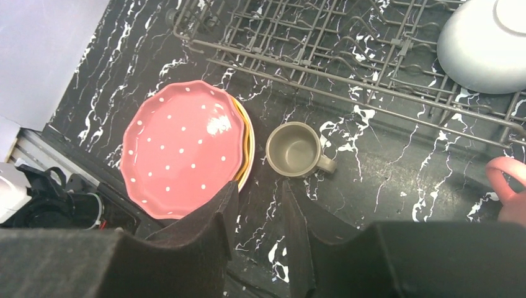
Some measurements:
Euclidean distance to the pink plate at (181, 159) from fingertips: 25.4 cm
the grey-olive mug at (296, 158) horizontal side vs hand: right
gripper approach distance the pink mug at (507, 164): 4.7 cm
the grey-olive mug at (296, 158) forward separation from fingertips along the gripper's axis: 14.4 cm
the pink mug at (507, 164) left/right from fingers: right: 20.8 cm
